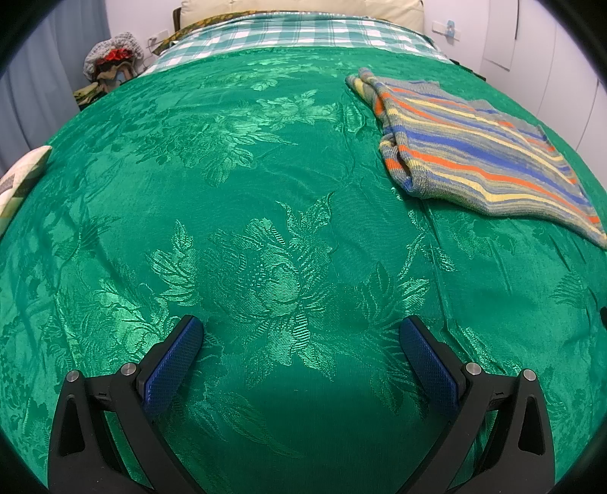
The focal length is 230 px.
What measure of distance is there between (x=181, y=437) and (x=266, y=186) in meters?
0.141

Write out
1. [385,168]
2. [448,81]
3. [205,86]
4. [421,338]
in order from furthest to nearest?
[448,81] > [205,86] > [385,168] > [421,338]

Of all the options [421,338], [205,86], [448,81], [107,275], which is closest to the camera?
[421,338]

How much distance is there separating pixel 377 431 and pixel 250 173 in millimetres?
155

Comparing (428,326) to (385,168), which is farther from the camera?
(385,168)

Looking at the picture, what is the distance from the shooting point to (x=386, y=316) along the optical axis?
102 millimetres

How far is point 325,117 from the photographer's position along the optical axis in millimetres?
174

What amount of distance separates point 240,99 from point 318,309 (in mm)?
218

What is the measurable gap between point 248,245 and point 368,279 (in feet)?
0.201

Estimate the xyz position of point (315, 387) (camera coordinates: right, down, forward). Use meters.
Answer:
(0.007, 0.057, 0.087)

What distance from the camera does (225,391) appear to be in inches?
3.34

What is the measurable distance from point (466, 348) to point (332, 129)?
172 mm

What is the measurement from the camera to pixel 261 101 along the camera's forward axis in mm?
193

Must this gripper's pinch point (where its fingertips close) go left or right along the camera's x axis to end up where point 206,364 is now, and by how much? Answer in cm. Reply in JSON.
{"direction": "left", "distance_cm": 4.1}

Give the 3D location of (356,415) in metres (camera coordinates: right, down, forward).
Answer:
(0.024, 0.069, 0.080)

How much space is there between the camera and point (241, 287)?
107mm

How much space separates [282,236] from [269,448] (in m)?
0.100

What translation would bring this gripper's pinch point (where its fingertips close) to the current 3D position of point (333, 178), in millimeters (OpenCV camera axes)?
(21, -80, 7)

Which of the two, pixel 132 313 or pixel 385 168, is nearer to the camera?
pixel 132 313

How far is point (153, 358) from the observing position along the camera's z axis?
0.067 metres

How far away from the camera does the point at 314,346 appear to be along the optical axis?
0.096 m

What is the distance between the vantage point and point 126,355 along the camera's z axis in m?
0.086

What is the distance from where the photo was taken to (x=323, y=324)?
10.1 centimetres

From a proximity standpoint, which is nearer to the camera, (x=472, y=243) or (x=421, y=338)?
(x=421, y=338)

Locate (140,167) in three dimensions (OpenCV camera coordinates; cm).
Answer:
(-12.6, -6.7, 14.6)

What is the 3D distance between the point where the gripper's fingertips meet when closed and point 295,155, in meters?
0.100

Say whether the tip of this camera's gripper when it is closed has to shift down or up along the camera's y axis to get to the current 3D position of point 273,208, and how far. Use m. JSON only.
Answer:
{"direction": "up", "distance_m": 0.059}
